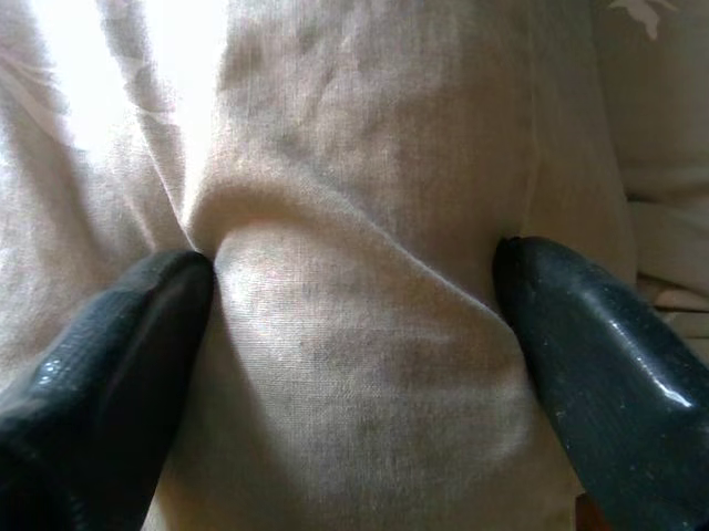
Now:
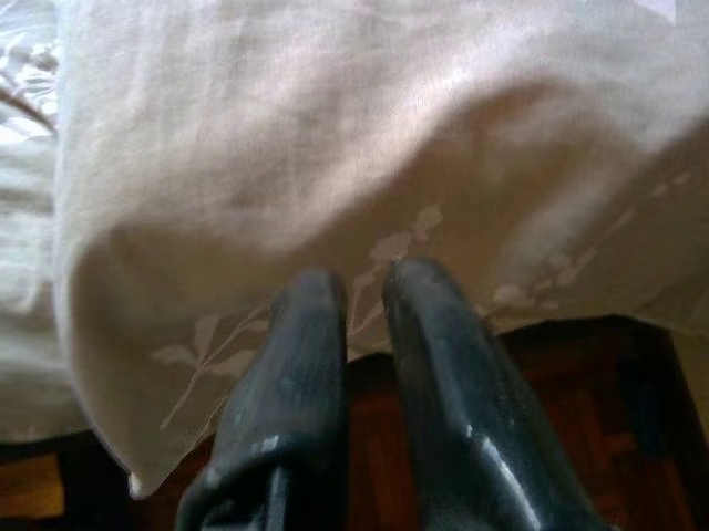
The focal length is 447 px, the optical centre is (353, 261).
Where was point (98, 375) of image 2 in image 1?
out of view
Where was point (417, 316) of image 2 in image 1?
on the gripper
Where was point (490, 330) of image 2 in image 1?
on the gripper
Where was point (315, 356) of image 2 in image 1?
on the gripper
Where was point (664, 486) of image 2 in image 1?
out of view
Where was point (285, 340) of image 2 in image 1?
on the gripper
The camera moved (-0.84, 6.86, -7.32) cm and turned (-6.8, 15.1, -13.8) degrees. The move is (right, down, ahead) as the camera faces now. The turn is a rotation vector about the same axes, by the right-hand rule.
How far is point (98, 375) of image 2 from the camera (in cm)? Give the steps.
Same point in image 1: out of view, so can't triangulate
Depth by eye ~ 19.6 cm
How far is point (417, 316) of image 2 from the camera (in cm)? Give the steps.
Same point in image 1: it moves with the camera, so can't triangulate
Depth by eye ~ 7.4 cm
